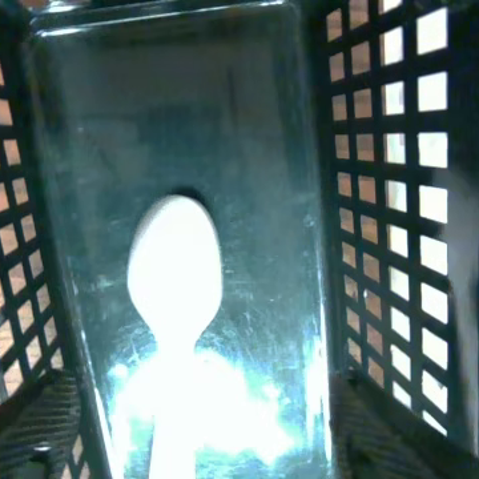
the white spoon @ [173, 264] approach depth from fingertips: 0.058 meters
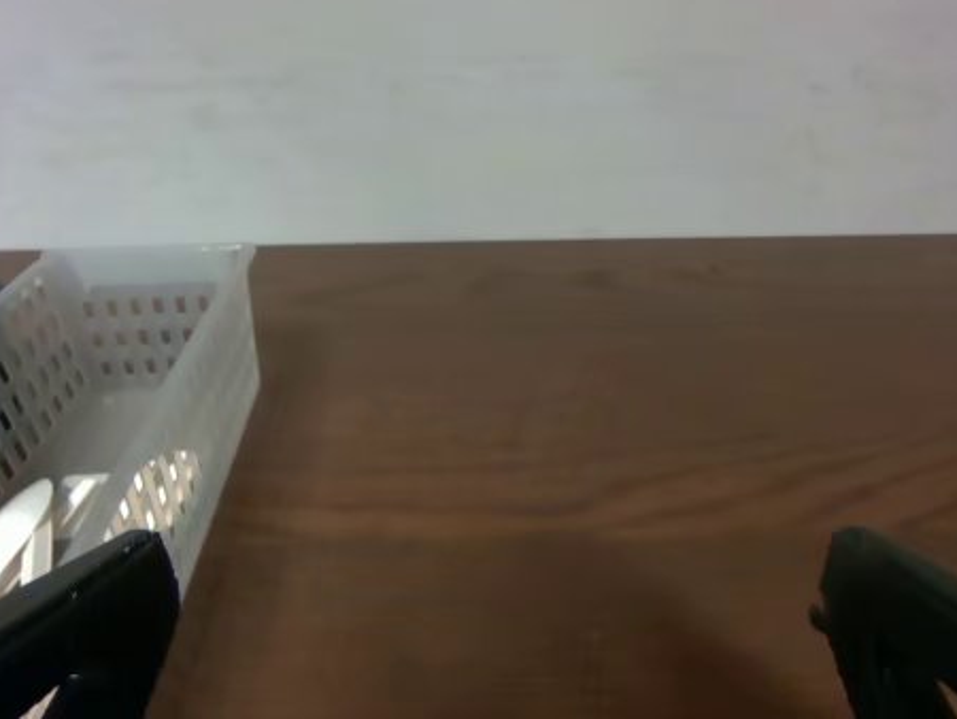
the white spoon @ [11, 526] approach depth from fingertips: 0.170 meters
